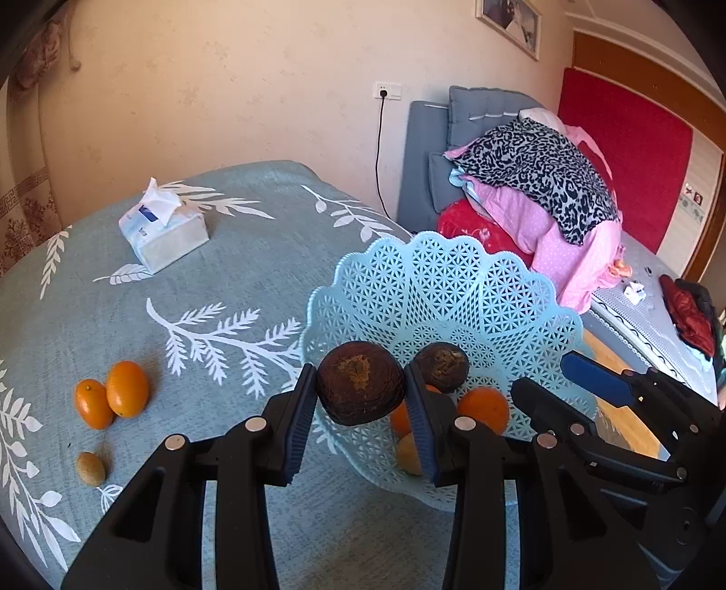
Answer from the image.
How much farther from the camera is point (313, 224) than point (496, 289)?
11.7 cm
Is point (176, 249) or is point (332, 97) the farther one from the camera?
point (332, 97)
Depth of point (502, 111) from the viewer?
126.1 cm
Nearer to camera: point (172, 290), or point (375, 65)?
point (172, 290)
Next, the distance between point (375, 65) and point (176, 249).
129.1 cm
